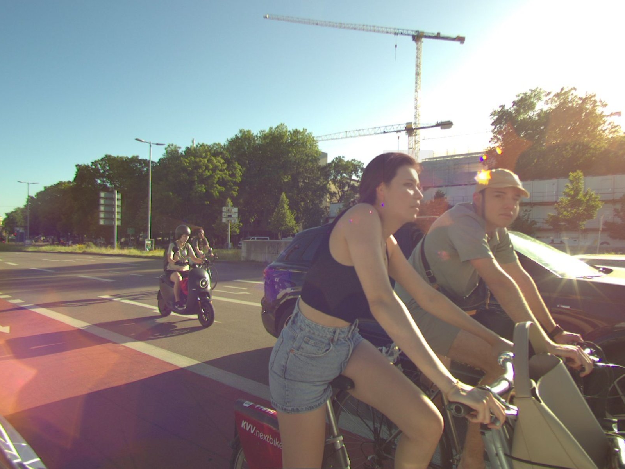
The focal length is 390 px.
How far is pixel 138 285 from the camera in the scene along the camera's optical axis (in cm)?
1185

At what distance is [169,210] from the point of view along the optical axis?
60.9 meters

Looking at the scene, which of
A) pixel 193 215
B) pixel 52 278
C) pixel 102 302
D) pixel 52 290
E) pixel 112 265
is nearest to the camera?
pixel 102 302

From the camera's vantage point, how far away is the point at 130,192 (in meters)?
79.5

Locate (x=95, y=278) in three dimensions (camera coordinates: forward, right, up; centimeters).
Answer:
(1391, -778, -153)

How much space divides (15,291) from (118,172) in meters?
71.8

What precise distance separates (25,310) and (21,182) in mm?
52097

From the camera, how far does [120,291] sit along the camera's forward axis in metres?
10.7

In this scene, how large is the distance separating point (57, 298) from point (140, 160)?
77.6 meters

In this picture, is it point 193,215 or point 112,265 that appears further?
point 193,215

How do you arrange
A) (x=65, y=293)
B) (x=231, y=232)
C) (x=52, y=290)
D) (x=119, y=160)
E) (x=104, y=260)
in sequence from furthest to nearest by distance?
1. (x=119, y=160)
2. (x=231, y=232)
3. (x=104, y=260)
4. (x=52, y=290)
5. (x=65, y=293)

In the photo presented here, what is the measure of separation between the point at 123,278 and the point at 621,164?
61.2 m

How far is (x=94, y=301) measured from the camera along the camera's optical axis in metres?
8.92

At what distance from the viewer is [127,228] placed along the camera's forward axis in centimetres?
6610

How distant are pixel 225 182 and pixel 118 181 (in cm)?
2447

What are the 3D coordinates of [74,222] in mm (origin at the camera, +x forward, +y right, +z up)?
(77562, -47705, 2359)

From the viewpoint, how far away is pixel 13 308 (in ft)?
26.8

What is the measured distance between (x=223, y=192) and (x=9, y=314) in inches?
2273

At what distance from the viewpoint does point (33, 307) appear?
8.17m

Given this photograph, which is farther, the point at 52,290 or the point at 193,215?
the point at 193,215

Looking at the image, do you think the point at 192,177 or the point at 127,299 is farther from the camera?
the point at 192,177

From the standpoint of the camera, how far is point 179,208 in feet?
203

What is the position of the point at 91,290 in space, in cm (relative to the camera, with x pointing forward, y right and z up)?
(1068, -606, -151)
